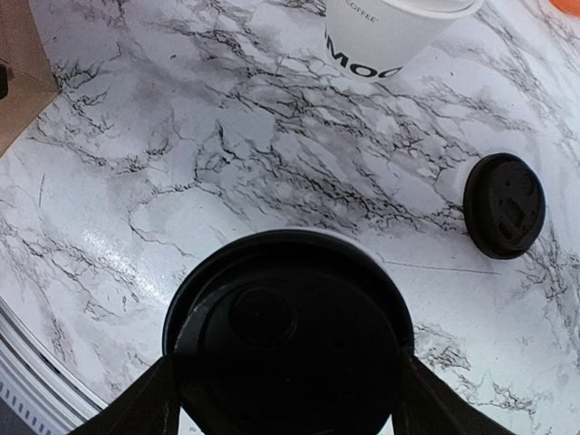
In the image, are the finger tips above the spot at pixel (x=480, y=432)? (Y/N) Y
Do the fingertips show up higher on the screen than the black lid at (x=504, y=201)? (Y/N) N
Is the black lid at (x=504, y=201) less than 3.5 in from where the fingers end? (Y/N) N
